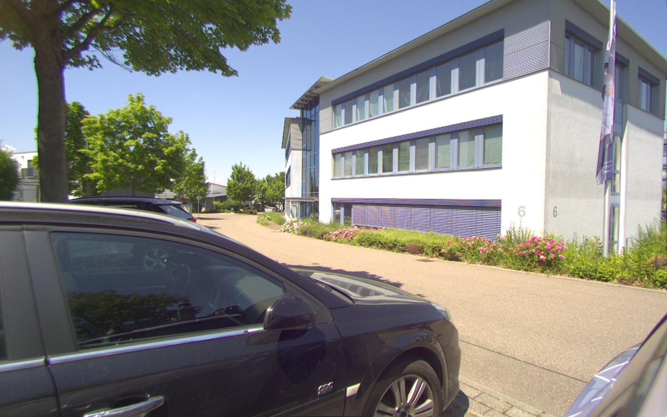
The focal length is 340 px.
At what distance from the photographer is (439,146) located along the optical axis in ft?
54.5

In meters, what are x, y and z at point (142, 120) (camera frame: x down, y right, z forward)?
(-5.25, -12.11, 22.35)

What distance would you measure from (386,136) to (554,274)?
12.1m

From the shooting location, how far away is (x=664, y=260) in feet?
24.4

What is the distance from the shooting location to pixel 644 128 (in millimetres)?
17086

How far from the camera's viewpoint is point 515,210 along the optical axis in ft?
42.7

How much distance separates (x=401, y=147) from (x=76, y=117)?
22.4 meters

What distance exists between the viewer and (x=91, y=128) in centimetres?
2239

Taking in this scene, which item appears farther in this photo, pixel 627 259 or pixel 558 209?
pixel 558 209

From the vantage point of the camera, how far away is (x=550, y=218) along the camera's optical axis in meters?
12.2

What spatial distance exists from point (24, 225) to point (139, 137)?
24914 mm

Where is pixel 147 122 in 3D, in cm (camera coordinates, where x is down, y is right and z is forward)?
(-527, -1206, 2290)

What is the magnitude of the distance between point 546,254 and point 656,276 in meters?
2.02

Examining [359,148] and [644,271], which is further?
[359,148]

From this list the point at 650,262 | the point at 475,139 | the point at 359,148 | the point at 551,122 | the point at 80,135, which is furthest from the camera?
the point at 80,135

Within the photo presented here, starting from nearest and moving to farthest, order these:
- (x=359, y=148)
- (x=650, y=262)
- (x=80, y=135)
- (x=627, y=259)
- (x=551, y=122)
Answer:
(x=650, y=262)
(x=627, y=259)
(x=551, y=122)
(x=359, y=148)
(x=80, y=135)

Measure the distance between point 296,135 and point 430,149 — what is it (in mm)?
18257

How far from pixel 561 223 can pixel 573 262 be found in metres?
4.88

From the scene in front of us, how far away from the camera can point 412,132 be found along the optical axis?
1739 cm

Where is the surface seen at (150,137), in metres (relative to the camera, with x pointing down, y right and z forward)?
(-4.24, -11.68, 22.54)

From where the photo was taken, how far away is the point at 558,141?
12.4 m

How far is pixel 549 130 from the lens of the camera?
474 inches

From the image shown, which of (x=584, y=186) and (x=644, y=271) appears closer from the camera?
(x=644, y=271)
